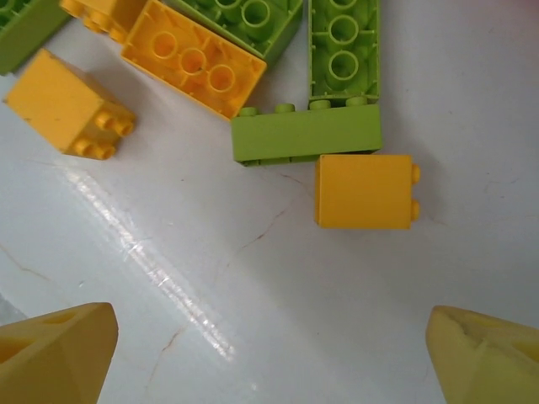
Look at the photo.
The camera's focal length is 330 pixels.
How far is the orange-yellow lego at 167,45 laterally from where the fingertips are, in mm?
51 mm left
Ignoring left-right and up-down, how far ahead of the fingers along the gripper's pointing direction is the green lego at 283,136, in mm?
71 mm
Distance the end effector must still advance to come level with the orange-yellow lego at 167,45, in mm?
105 mm
What lateral offset separates the green lego at 283,136 from the gripper's fingertips, in mm?
5 mm right
How big is the sideways gap from the hand to the green brick at 263,27, and which way, in mm?
5 mm left
Depth estimate for the green brick at 263,27, please. Measure in mm.
150 mm
